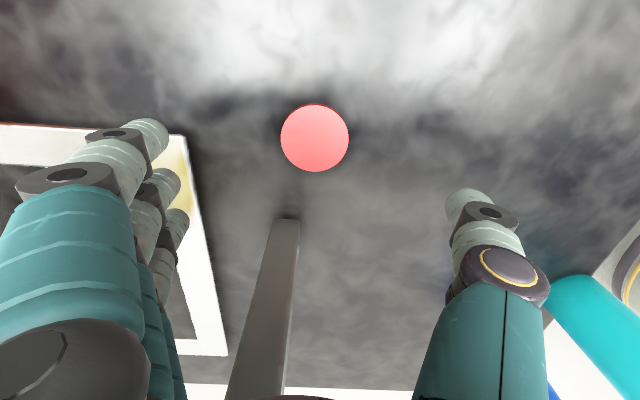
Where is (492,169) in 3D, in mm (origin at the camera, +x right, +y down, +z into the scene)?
(168, -30, 252)

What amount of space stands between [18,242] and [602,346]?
17.38 inches

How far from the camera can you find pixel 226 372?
447 millimetres

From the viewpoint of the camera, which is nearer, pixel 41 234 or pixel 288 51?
pixel 41 234

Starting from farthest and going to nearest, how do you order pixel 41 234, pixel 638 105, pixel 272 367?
1. pixel 638 105
2. pixel 272 367
3. pixel 41 234

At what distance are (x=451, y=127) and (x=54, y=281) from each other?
10.26 inches

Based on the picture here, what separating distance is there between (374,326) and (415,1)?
1.251 ft

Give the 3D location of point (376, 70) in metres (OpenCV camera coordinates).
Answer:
(0.045, -0.104, 0.208)

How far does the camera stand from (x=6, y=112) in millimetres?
225

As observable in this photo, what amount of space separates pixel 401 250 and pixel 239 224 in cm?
18.9

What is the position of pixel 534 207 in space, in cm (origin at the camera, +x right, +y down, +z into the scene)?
(22.7, 0.8, 27.4)

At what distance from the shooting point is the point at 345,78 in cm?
21.1

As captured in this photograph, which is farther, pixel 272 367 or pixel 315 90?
pixel 315 90

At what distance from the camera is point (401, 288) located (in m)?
0.338

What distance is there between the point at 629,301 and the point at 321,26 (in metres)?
0.624

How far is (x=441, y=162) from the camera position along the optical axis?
24.8 cm

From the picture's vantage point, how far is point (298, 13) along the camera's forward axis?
0.189 m

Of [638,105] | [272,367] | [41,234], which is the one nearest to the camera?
[41,234]

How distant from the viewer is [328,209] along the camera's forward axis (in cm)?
27.5

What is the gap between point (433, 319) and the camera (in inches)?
14.62

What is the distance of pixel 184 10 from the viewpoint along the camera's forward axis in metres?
0.188

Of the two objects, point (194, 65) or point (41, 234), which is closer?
point (41, 234)

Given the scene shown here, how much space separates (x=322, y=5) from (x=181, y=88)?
129mm
